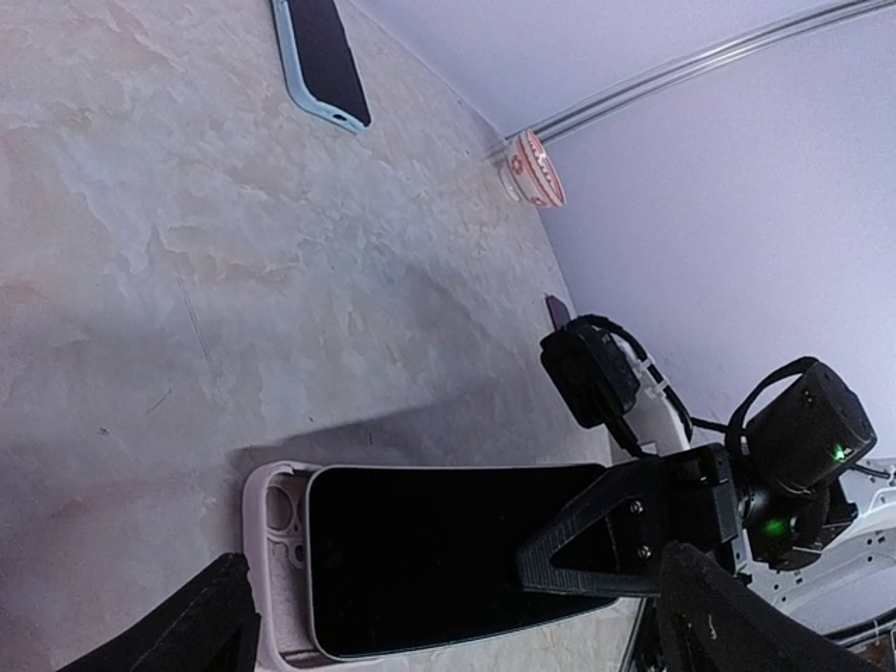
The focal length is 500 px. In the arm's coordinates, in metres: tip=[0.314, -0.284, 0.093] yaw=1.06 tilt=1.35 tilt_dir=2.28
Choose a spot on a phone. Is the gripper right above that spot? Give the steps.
Phone: pixel (325, 87)
Going straight down, the gripper lands at: (226, 598)
Error right in the image ≈ -0.037 m (measured in the arm's xy plane; from this camera angle, the point appears right of the landing spot)
Error up in the image ≈ 0.277 m
Image right, in the arm's axes = (cos(yaw), sin(yaw)) = (cos(1.06), sin(1.06)) = (0.489, 0.872)
Image up, in the arm's axes = (-sin(yaw), cos(yaw)) = (-0.872, 0.489)
Move = error right × image right + error up × image up = -0.037 × (0.489, 0.872) + 0.277 × (-0.872, 0.489) = (-0.260, 0.103) m
Goal = tip + move = (0.314, -0.284) + (-0.260, 0.103) = (0.054, -0.181) m
Distance to move = √((-0.260)² + 0.103²) = 0.280 m
Lined up (within 0.02 m)? 0.280 ≥ 0.02, so no
